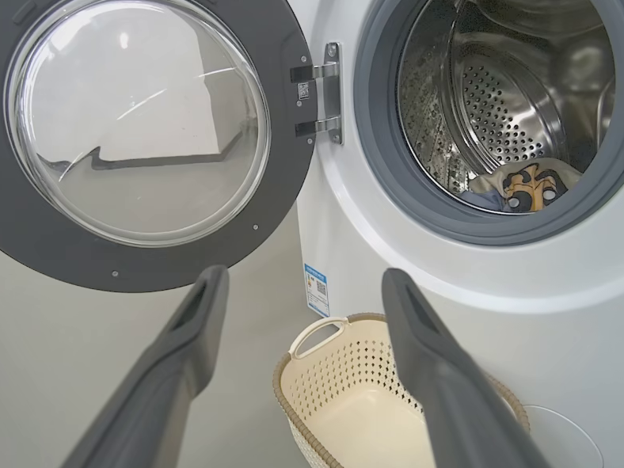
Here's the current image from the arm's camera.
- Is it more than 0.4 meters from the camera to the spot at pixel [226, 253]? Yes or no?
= yes
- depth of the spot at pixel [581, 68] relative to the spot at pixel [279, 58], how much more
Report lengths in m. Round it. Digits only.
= 0.12
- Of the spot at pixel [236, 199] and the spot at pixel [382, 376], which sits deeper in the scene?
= spot at pixel [382, 376]
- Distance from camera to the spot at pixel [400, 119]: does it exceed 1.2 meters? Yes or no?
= no
